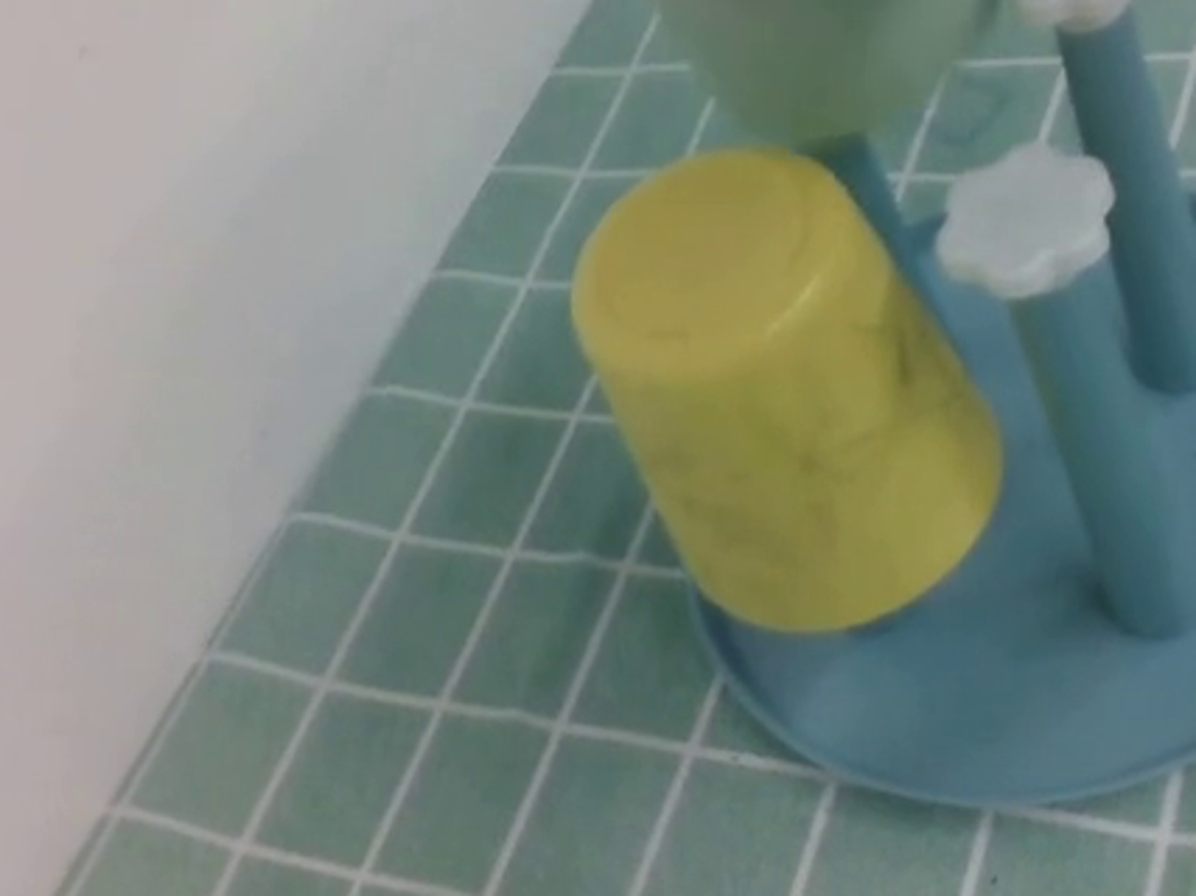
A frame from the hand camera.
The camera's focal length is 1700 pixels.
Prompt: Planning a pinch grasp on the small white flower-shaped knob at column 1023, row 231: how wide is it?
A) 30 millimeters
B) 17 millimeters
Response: A

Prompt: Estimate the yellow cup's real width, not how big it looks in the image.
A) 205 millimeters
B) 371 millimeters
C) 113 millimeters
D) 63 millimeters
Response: D

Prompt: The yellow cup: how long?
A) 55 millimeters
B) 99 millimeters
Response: B

